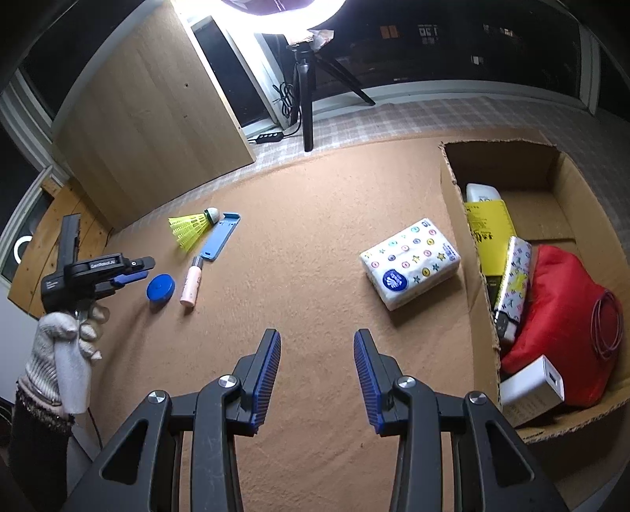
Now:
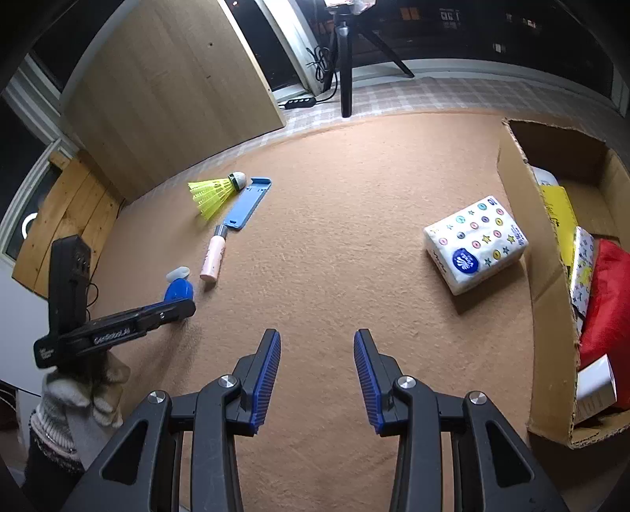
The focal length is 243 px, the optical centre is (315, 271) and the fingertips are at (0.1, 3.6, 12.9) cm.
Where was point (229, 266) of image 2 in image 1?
[205, 293]
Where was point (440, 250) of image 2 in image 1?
[372, 272]
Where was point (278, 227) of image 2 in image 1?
[245, 258]
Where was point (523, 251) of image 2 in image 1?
[457, 265]
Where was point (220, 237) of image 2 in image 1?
[197, 267]
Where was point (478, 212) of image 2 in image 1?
[410, 235]
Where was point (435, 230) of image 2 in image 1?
[368, 255]
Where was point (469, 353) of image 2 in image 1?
[405, 361]
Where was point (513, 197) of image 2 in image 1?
[452, 216]
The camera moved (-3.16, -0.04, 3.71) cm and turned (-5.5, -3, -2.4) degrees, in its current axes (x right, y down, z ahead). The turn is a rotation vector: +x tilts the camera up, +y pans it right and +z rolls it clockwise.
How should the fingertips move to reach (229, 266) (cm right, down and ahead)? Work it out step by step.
Same point in image 1: (205, 293)
Lens distortion: small
Without the rotation = (205, 293) rotated by (5.5, 3, 2.4) degrees = (220, 265)
Disparity in x = 220 - 229 = -9 px, too small to triangulate
Depth by eye ≈ 26.5 cm
Right of the camera ≈ -9.8 cm
Down from the camera ≈ -0.6 cm
Offset = (right, down, depth) - fingertips = (-9.8, -0.6, 26.5) - (0.1, 3.6, 12.9) = (-9.9, -4.2, 13.6) cm
Would closing now pinch that exact spot? no
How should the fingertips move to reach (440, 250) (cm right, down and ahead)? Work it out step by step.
Same point in image 1: (372, 272)
Lens distortion: too large to triangulate
Depth by eye ≈ 15.6 cm
Right of the camera ≈ 8.8 cm
Down from the camera ≈ -1.5 cm
Offset = (right, down, depth) - fingertips = (8.8, -1.5, 15.6) - (0.1, 3.6, 12.9) = (8.7, -5.1, 2.7) cm
Would closing now pinch that exact spot? no
